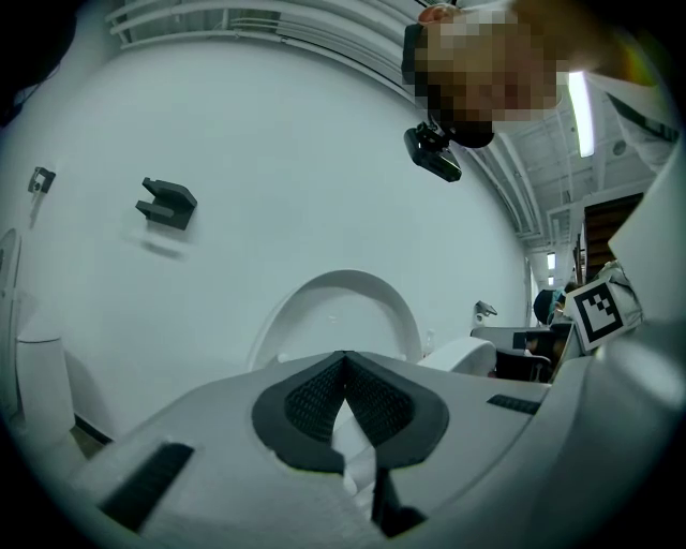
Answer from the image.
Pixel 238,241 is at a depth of 0.432 metres.
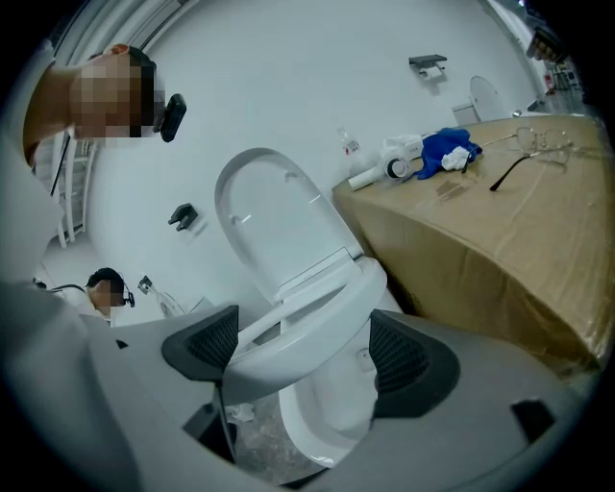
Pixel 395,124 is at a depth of 0.551 metres.
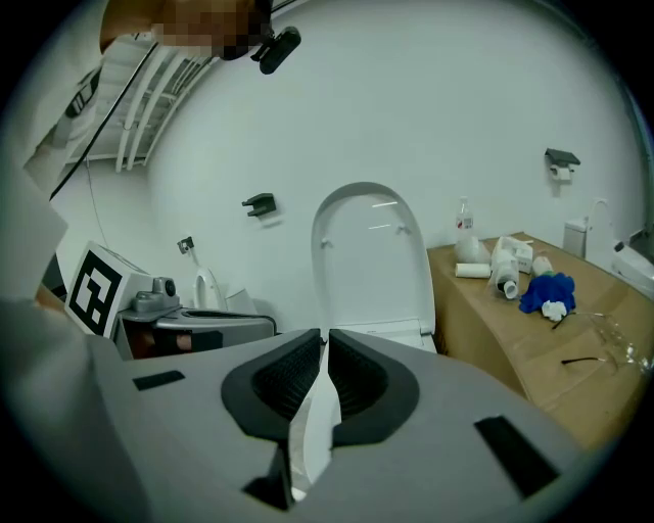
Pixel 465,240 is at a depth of 0.437 metres.
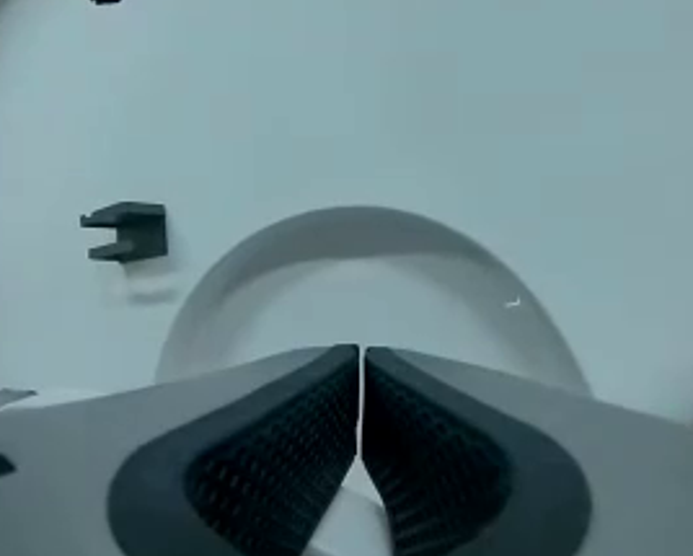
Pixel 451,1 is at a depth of 0.451 metres.
